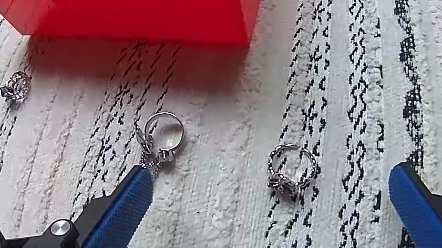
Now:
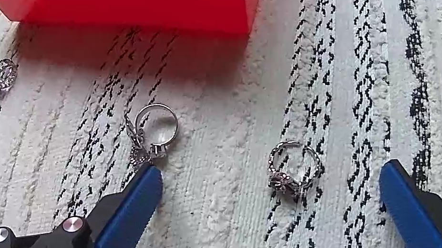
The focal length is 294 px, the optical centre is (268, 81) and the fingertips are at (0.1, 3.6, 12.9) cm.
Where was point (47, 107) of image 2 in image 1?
[61, 116]
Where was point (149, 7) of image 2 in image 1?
[153, 22]
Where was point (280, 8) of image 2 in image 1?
[277, 17]
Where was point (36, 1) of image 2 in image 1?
[45, 16]
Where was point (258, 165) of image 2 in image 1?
[258, 167]
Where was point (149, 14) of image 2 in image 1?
[153, 28]
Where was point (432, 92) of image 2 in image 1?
[425, 94]
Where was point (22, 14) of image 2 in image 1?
[32, 28]
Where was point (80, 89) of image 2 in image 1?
[92, 99]
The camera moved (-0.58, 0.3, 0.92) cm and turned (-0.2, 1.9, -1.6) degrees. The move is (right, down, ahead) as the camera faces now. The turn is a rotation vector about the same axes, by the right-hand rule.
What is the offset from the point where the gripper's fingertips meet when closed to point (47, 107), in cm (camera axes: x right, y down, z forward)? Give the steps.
Match in image 1: (61, 116)
Lens distortion: too large to triangulate
Depth ≈ 13.6 cm
Right of the camera ≈ -13.0 cm
Down from the camera ≈ 1.5 cm
From the fingertips = (right, down, depth) − fingertips = (-13.0, 1.5, 13.6) − (0.1, 3.6, 12.9) = (-13.1, -2.1, 0.7) cm
Would closing now pinch that exact spot? no
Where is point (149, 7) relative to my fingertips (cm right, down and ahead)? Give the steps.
Match in image 1: (153, 22)
Lens distortion: too large to triangulate
Depth ≈ 13.5 cm
Right of the camera ≈ -6.0 cm
Down from the camera ≈ -3.7 cm
From the fingertips = (right, down, depth) − fingertips = (-6.0, -3.7, 13.5) − (0.1, 3.6, 12.9) = (-6.1, -7.3, 0.6) cm
Would closing now pinch that exact spot? no
